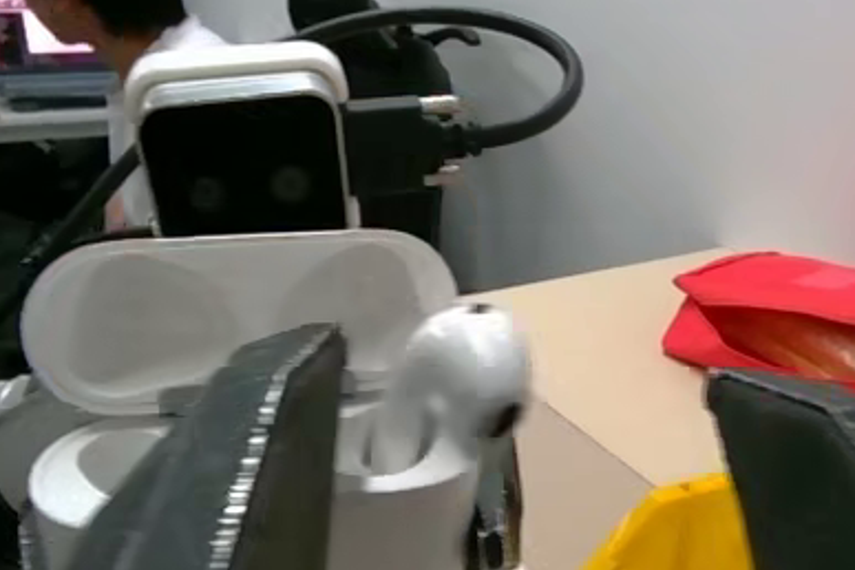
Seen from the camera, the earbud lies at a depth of 0.11 meters.
